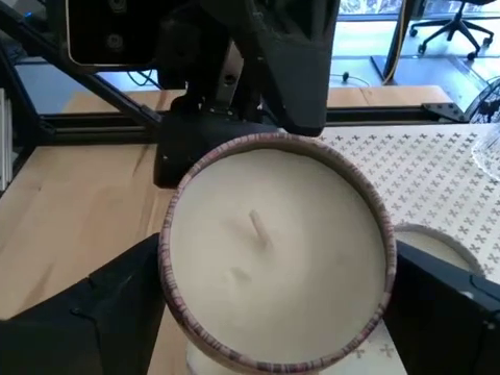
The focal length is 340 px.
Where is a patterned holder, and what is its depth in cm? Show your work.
Location: (292, 144)
Opposite edges: (159, 253), (396, 253)
Size in the image = 396 - 159 = 237 px
Actual size: about 6.0 cm
Distance from the camera = focal length * actual size / size in the image = 340 * 6.0 / 237 = 8.6 cm
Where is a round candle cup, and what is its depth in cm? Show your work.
Location: (278, 255)
Opposite edges: (159, 253), (395, 253)
Size in the image = 395 - 159 = 236 px
Actual size: about 5.9 cm
Distance from the camera = focal length * actual size / size in the image = 340 * 5.9 / 236 = 8.5 cm
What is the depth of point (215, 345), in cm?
7.2
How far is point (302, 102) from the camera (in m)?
0.10
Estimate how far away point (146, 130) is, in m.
0.57
